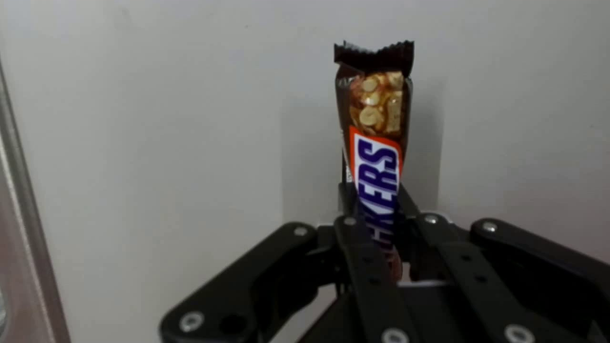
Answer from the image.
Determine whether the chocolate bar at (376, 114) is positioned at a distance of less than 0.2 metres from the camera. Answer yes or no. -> yes
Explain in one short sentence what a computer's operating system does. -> An operating system manages a computer's hardware and lets programs run on it.
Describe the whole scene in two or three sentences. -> A black gripper holds a Snickers bar upright in its jaws. Behind it is a plain, pale grey surface, with a metallic-looking edge on the left side of the view.
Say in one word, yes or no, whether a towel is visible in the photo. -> No
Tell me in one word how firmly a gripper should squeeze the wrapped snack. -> Gently
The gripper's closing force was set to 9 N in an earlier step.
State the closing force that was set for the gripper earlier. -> The closing force was set to 9 N.
